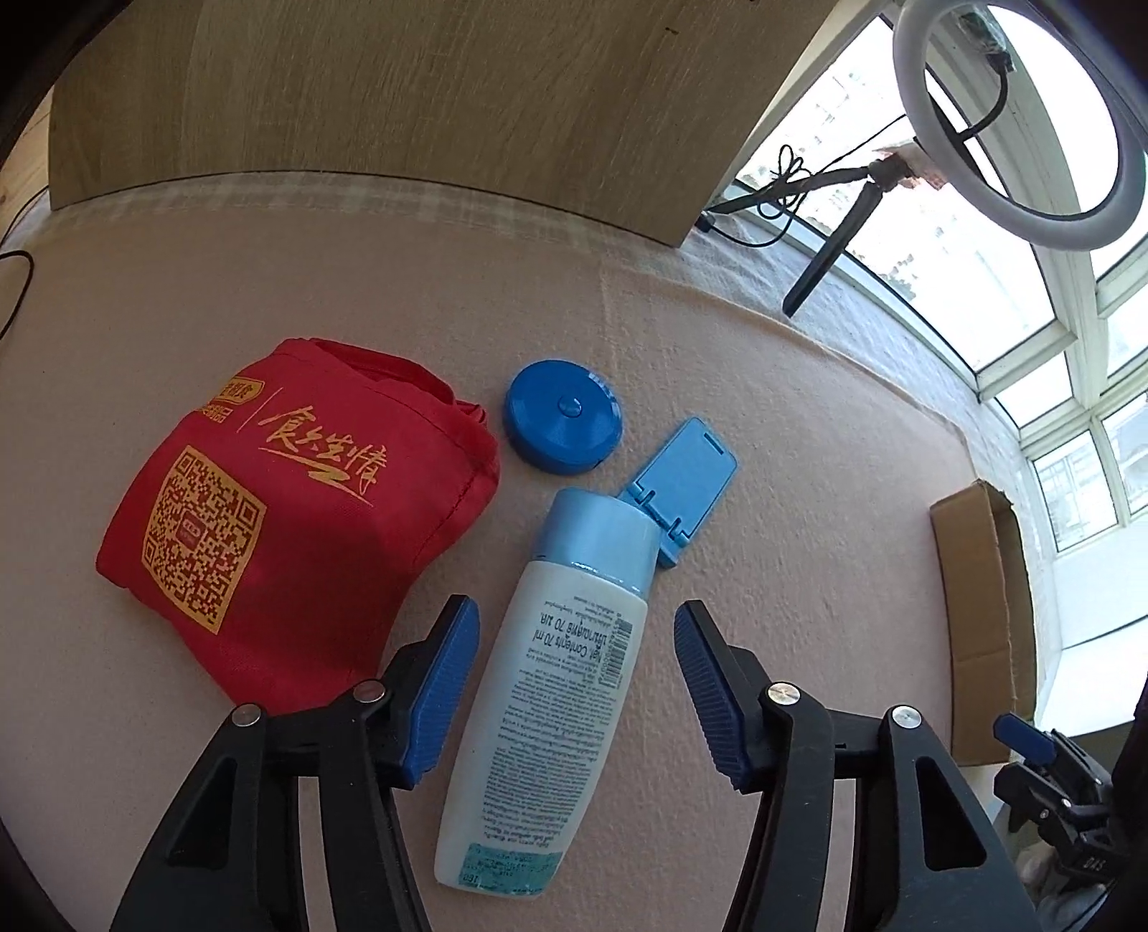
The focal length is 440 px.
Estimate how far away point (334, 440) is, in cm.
10.2
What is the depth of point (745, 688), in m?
0.077
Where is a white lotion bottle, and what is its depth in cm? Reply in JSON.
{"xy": [546, 689], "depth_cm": 11.8}
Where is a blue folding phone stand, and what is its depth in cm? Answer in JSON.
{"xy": [682, 488], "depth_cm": 19.5}
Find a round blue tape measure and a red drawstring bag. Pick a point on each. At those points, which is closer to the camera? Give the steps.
Round blue tape measure: pixel (562, 416), depth ≈ 17.4 cm
Red drawstring bag: pixel (288, 531), depth ≈ 8.8 cm
Comparison: 8.8 < 17.4
Answer: red drawstring bag
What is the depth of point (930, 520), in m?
0.316
